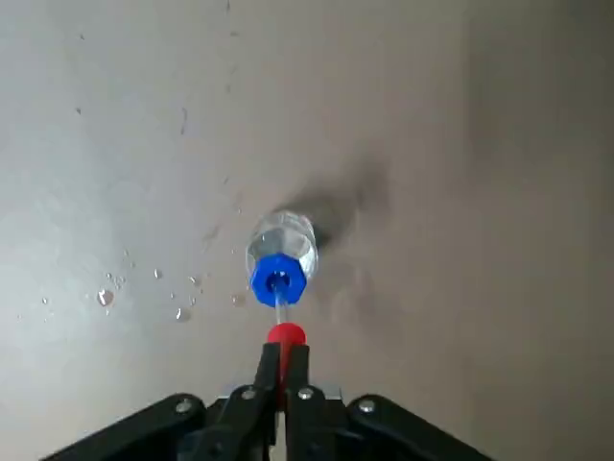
Question: Looking at this photo, what's the depth of the blue cap @ x=279, y=279? No need to be exact. Answer in a sentence.
Answer: From the look of it, the blue cap @ x=279, y=279 is 24cm from the camera.

Question: depth of the spot at pixel x=264, y=133
No need to be exact. Answer in a sentence.
Answer: The photo places the spot at pixel x=264, y=133 at a depth of 31cm.

Question: Please report the distance between the lens and the spot at pixel x=199, y=163. No need to be exact. Answer in a sentence.
Answer: The camera sees the spot at pixel x=199, y=163 at a depth of 32cm.

